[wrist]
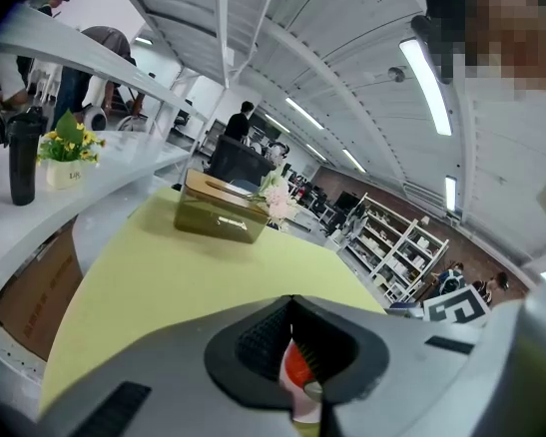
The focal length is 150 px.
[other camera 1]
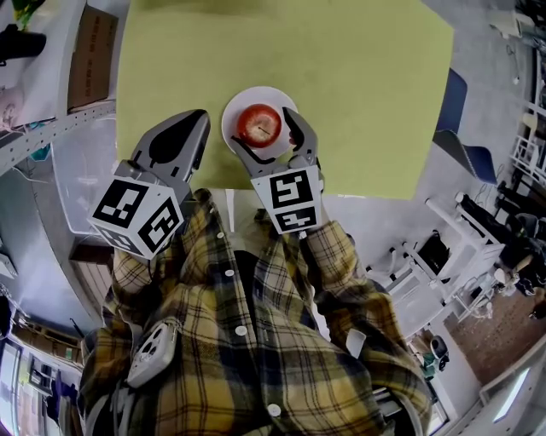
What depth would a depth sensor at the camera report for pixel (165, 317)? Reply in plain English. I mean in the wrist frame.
Pixel (165, 317) is at a depth of 0.15 metres.
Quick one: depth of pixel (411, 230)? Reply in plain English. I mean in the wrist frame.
The picture puts pixel (411, 230) at a depth of 3.23 metres.
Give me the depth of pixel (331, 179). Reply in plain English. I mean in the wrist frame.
The camera sees pixel (331, 179) at a depth of 5.50 metres.
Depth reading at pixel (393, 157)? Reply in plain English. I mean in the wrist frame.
As far as I can tell, pixel (393, 157) is 3.02 metres from the camera.
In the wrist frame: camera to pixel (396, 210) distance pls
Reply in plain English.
The estimated depth of pixel (396, 210) from the camera is 3.92 metres.
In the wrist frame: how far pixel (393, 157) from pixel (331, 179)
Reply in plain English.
Pixel (393, 157) and pixel (331, 179) sit about 2.60 metres from each other.
